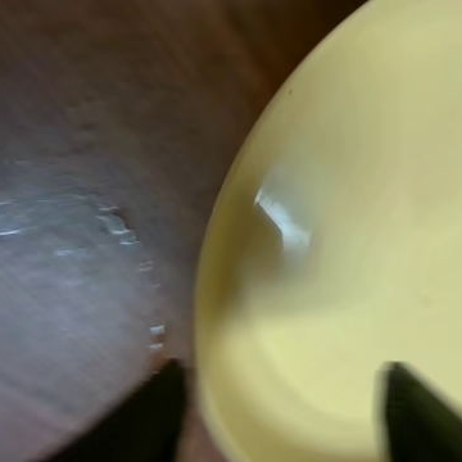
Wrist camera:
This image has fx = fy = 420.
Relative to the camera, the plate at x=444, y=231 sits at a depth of 15.0 centimeters.
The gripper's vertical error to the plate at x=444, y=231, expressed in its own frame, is 0.6 centimeters up.
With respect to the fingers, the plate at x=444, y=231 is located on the right.
